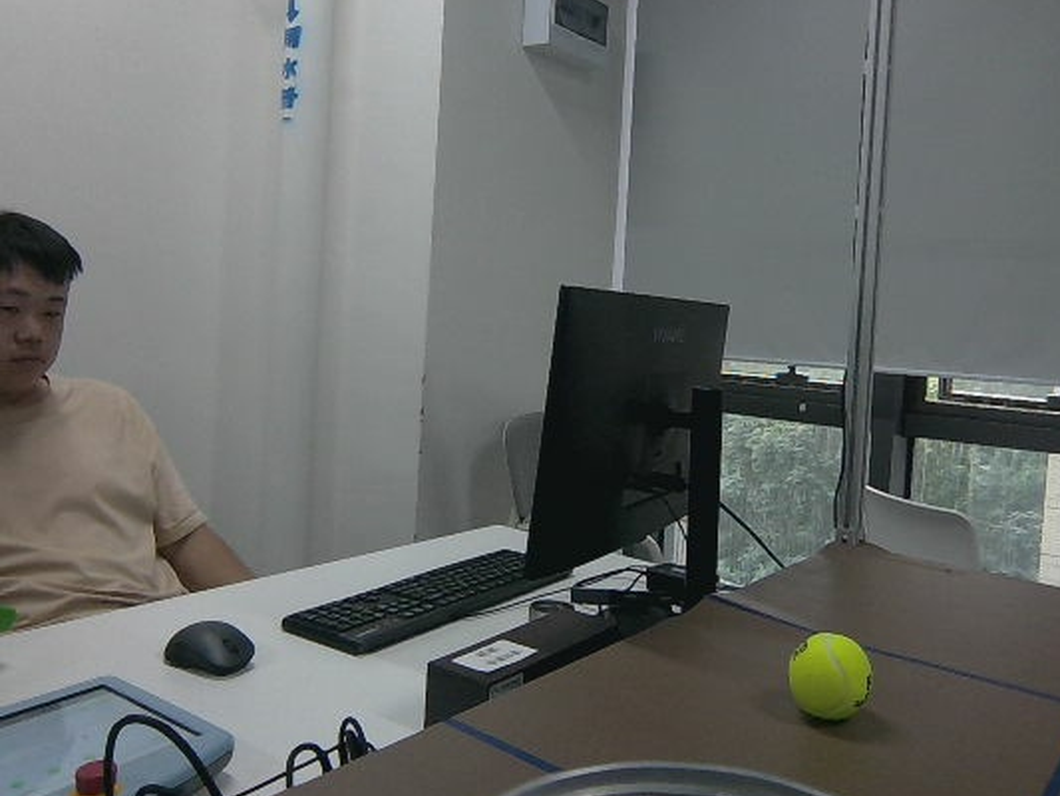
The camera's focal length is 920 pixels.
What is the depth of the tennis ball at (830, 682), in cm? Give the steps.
Physical size ≈ 6.6 cm
Edge pixels: (830, 633), (830, 719)
Size in pixels = 719 - 633 = 86 px
Distance = focal length * physical size / size in pixels = 920 * 6.6 / 86 = 70.6 cm
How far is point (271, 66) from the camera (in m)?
2.38
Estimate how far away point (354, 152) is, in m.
2.32
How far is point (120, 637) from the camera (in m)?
1.08
